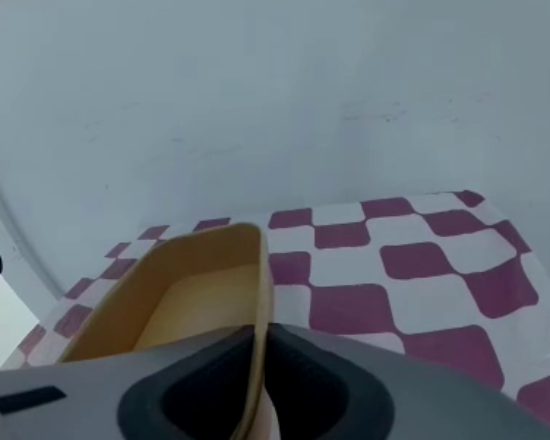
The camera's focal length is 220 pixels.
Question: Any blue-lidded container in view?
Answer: no

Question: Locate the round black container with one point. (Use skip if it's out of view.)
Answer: skip

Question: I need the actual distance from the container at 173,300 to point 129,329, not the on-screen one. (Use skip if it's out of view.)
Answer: 4.3 centimeters

